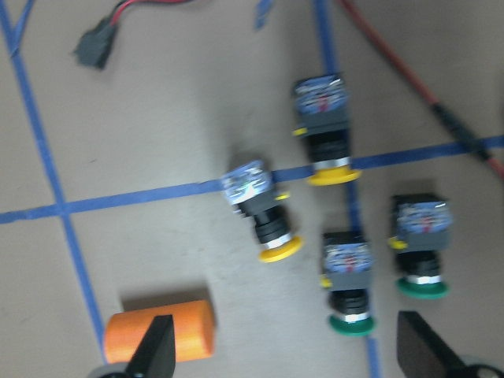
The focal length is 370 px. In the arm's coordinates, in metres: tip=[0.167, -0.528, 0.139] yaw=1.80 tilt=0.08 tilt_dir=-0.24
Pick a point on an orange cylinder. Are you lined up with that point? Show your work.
Orange cylinder: pixel (193, 316)
Spot straight below the gripper: (277, 237)
Offset right in the picture: about -0.067 m
Offset up in the picture: about -0.064 m
Picture right, in the arm's axes = (cos(yaw), sin(yaw)) = (cos(1.80), sin(1.80)) = (-0.227, 0.974)
Picture up, in the arm's axes = (-sin(yaw), cos(yaw)) = (-0.974, -0.227)
Move = offset right * picture right + offset up * picture up = -0.067 * (-0.227, 0.974) + (-0.064) * (-0.974, -0.227) = (0.078, -0.051) m
New position = tip + move = (0.167, -0.528) + (0.078, -0.051) = (0.245, -0.579) m
Length of the move = sqrt(0.078^2 + (-0.051)^2) = 0.093 m
Lined up (within 0.02 m)? 0.093 >= 0.02, so no
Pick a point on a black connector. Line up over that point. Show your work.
Black connector: pixel (93, 49)
Spot straight below the gripper: (277, 237)
Offset right in the picture: about -0.132 m
Offset up in the picture: about 0.142 m
Picture right, in the arm's axes = (cos(yaw), sin(yaw)) = (cos(1.80), sin(1.80)) = (-0.227, 0.974)
Picture up, in the arm's axes = (-sin(yaw), cos(yaw)) = (-0.974, -0.227)
Move = offset right * picture right + offset up * picture up = -0.132 * (-0.227, 0.974) + 0.142 * (-0.974, -0.227) = (-0.108, -0.161) m
New position = tip + move = (0.167, -0.528) + (-0.108, -0.161) = (0.059, -0.689) m
Length of the move = sqrt((-0.108)^2 + (-0.161)^2) = 0.194 m
Lined up before the move (within 0.02 m)? 0.194 >= 0.02, so no
